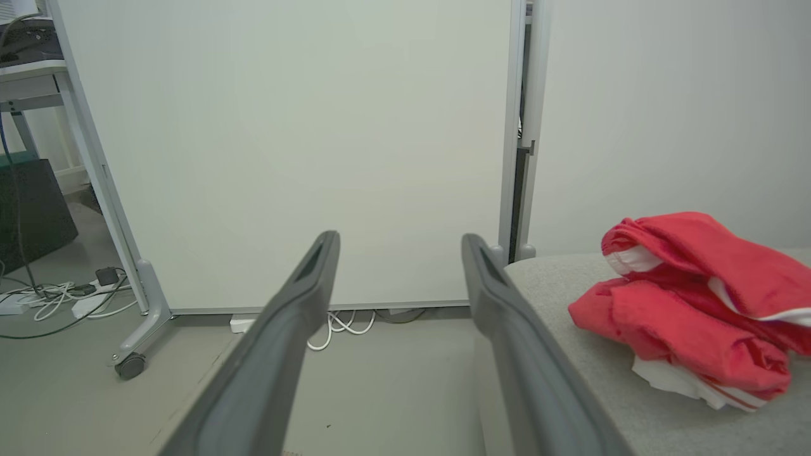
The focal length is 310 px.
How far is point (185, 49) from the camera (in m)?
0.64
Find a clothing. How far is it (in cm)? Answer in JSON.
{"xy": [696, 297], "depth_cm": 23.2}
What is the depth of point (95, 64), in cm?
65.8
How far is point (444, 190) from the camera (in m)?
0.74
